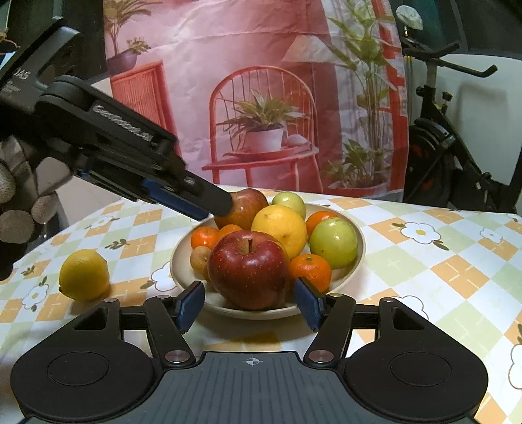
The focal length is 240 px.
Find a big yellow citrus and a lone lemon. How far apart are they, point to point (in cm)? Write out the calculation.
Big yellow citrus: at (278, 228), depth ≈ 20.8 cm
Lone lemon: at (84, 274), depth ≈ 20.8 cm
Gap across the image ≈ 20.2 cm
Depth gap = 20.8 - 20.8 = 0.0 cm
Distance = sqrt(gap across the image^2 + depth gap^2) = sqrt(20.2^2 + 0.0^2) = 20.2 cm
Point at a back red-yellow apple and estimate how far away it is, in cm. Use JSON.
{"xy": [248, 205], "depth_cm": 26.5}
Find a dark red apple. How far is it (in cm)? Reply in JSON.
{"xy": [249, 270], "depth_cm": 15.7}
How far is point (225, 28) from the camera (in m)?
0.653
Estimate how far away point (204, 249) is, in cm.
24.3
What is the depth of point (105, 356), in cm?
5.1
